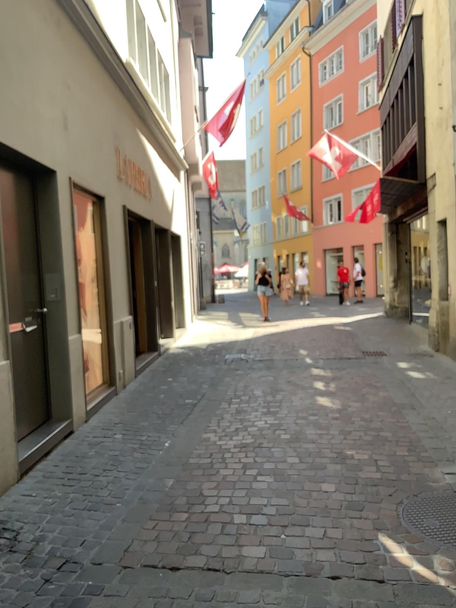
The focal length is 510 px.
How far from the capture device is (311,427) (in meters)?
4.50

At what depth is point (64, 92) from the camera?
15.6 feet

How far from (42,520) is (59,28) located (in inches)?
165

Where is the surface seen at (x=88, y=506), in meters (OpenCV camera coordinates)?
(-0.86, 1.25, 3.15)

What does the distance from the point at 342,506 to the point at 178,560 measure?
1.04 metres

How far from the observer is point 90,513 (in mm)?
3057

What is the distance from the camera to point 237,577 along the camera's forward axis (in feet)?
7.70

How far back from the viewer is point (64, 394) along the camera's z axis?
181 inches

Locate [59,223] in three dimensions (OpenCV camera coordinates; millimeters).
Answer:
(-1470, -684, 4457)

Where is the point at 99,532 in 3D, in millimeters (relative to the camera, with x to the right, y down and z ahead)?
(-712, 1267, 2834)

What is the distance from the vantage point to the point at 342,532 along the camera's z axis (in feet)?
8.89

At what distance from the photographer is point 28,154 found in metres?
3.87

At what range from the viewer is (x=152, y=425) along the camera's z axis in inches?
188

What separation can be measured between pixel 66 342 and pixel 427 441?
3.17 meters

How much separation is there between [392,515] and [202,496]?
44.4 inches

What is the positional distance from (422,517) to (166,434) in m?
2.30

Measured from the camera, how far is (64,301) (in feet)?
14.9
